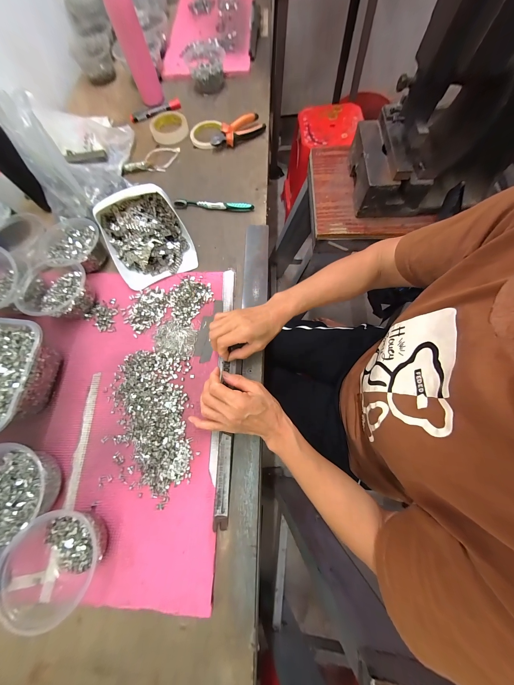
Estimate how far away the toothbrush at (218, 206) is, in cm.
50.7
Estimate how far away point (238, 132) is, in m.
0.554
